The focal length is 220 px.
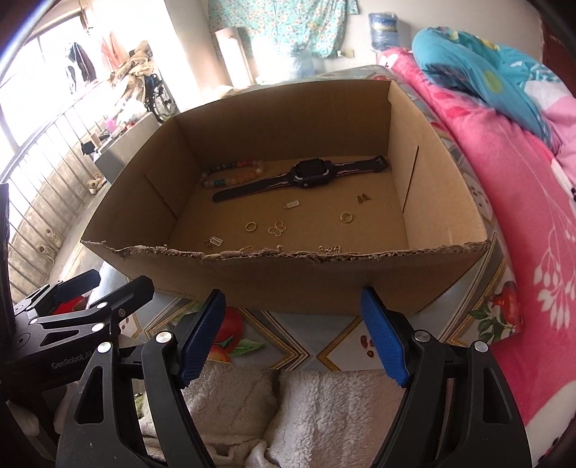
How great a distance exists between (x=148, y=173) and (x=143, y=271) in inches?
6.05

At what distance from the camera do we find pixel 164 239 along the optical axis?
0.858 feet

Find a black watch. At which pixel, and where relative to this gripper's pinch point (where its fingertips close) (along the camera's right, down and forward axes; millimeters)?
(310, 174), offset (19, -119, 147)

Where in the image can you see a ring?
(251, 226)

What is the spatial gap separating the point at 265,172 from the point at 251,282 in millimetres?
233

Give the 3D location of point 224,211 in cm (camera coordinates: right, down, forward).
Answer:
(-9.2, -3.6, 28.2)

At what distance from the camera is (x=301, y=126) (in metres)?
0.26

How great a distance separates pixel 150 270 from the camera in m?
0.13

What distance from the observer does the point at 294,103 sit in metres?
0.23

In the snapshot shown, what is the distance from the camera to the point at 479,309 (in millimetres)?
117

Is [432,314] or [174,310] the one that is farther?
[174,310]

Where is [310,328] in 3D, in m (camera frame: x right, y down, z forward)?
(0.012, 0.064, 0.151)

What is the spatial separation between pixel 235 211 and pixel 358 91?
21.1 cm

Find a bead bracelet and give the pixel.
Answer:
[232,174]

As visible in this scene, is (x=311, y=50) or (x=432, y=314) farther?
(x=311, y=50)

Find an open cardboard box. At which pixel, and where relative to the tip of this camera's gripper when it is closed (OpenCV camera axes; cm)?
(288, 277), offset (-0.4, -2.0, -3.4)

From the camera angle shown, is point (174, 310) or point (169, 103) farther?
point (169, 103)

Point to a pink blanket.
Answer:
[522,216]

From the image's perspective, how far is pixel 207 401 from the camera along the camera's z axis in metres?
0.15

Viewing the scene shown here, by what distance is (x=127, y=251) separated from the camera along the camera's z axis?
104mm

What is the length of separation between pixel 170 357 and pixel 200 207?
0.866ft

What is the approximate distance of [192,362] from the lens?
6.6cm

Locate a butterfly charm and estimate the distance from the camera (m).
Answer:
(276, 228), 0.253 m
